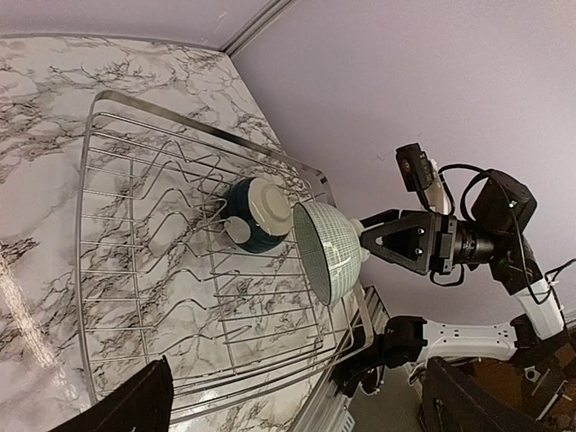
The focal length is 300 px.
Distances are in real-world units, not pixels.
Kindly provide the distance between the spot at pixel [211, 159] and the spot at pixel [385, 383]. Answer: About 61.1 cm
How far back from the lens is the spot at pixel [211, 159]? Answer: About 49.4 cm
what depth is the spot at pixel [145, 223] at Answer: About 35.3 cm
